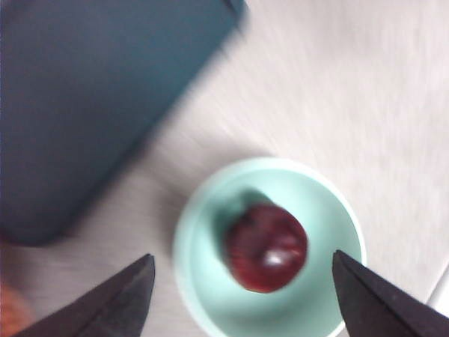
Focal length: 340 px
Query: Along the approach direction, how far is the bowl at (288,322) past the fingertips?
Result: 3.2 in
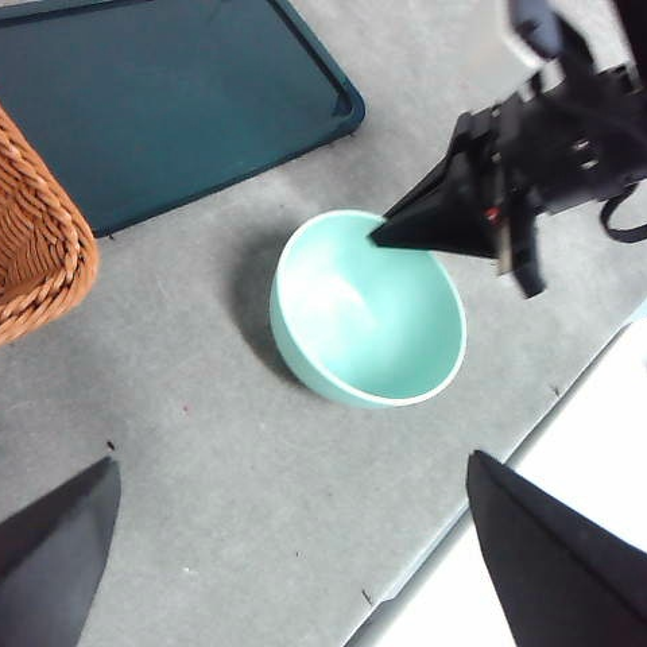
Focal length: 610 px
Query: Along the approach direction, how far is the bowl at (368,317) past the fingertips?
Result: 11.1 in
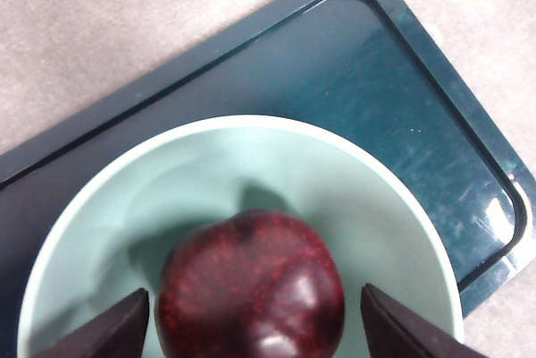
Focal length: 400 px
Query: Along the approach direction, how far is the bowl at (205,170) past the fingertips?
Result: 1.4 in
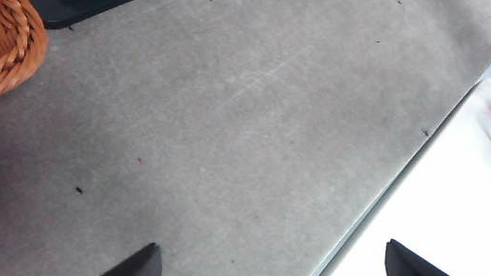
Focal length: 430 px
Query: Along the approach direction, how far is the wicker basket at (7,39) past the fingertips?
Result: 5.5 in
